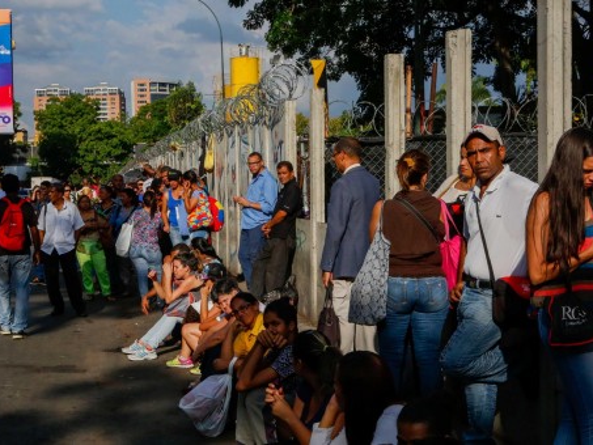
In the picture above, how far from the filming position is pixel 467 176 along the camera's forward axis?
20.4 ft

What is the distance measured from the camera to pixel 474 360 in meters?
5.10

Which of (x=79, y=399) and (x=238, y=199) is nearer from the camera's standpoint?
(x=79, y=399)

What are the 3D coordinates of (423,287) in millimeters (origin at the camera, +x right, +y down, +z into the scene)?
(728, 372, 5902)

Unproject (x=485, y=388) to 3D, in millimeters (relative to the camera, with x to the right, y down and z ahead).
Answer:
(948, 833, 5179)

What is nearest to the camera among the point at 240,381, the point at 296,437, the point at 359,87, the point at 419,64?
the point at 296,437

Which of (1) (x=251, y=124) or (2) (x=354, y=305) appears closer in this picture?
(2) (x=354, y=305)

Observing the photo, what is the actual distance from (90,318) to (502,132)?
6.42 m

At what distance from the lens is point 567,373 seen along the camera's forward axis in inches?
172

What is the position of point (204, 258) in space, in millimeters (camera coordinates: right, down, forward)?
(-906, 356, 10144)

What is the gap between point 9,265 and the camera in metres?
11.2

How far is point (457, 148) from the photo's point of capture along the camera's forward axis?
23.1 feet

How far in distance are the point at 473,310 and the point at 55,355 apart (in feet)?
19.9

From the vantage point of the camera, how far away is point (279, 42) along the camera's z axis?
82.3ft

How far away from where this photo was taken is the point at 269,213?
12137 millimetres

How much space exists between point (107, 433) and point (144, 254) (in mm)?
6468

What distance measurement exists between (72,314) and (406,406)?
382 inches

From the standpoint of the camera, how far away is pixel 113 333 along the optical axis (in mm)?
11627

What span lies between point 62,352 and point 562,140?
23.4ft

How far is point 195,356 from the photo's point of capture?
8.40 m

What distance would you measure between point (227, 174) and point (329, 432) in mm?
13059

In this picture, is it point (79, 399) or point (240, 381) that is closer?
point (240, 381)

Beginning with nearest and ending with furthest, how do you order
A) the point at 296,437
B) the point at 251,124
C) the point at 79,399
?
the point at 296,437 < the point at 79,399 < the point at 251,124
